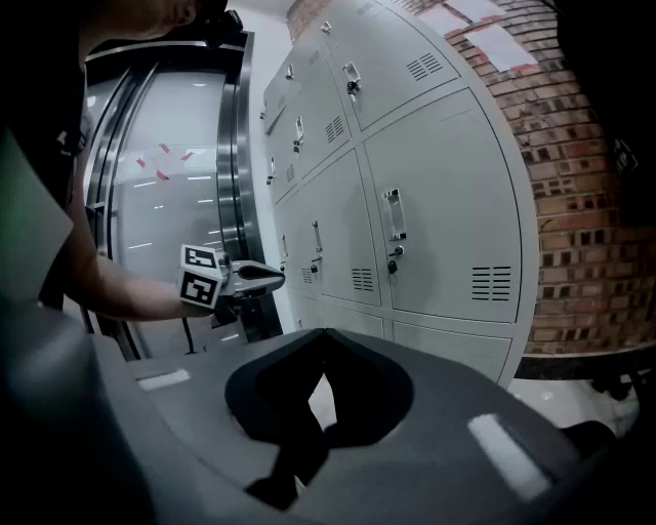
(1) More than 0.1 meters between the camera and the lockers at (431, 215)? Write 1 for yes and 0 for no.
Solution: 1
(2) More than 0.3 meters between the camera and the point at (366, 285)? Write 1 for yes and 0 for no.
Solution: 1
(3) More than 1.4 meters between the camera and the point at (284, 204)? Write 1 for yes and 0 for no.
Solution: 0
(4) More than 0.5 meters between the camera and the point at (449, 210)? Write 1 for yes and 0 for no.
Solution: 0
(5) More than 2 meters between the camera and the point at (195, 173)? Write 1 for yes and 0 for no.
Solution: 0
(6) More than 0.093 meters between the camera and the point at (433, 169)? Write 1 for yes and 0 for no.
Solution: 1
